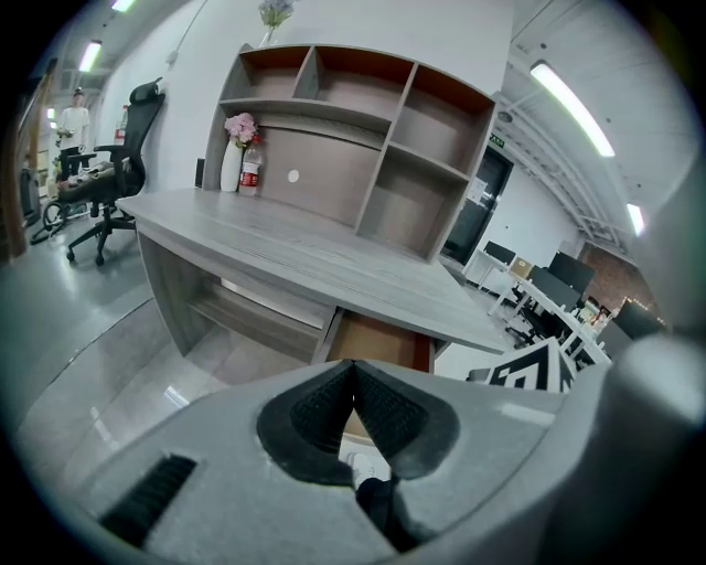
From the viewpoint of this shot, is the point at x=235, y=164 under 23 cm away? Format: JSON
Answer:
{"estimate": false}
Give the pixel coordinates of the drawer. Format: JSON
Answer:
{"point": [381, 343]}
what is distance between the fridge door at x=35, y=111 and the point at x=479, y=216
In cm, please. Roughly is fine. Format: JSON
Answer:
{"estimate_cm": null}
Find a bottle. Give the pixel, then the depth in cm. Format: JSON
Answer:
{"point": [250, 174], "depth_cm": 51}
